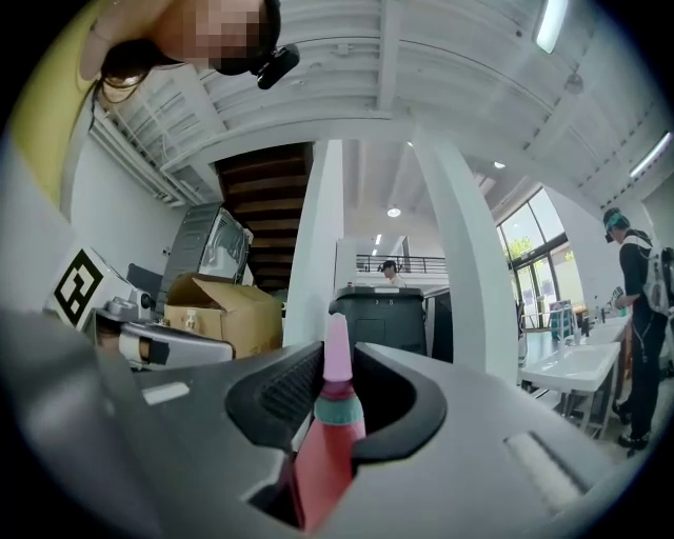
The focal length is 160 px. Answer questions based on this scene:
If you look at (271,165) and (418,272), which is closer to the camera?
(271,165)

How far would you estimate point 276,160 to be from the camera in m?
1.51

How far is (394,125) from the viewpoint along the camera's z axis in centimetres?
105.2

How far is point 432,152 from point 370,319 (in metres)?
1.14

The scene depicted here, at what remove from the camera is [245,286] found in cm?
96.1

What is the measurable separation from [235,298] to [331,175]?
135.8 cm

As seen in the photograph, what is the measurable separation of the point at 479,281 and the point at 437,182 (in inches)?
26.27

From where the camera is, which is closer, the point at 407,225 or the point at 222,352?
the point at 222,352

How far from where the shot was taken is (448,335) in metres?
0.86

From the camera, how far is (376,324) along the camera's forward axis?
794 mm

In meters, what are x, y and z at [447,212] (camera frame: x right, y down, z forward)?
(0.610, -0.304, 0.764)

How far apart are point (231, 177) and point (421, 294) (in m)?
2.40

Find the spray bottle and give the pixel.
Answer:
(329, 427)

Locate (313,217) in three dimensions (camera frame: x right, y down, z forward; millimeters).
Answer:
(-151, -299, 938)

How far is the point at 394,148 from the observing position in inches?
153.85

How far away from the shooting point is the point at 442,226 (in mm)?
821

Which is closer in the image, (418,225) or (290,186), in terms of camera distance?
(290,186)

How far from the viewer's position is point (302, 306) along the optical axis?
770mm
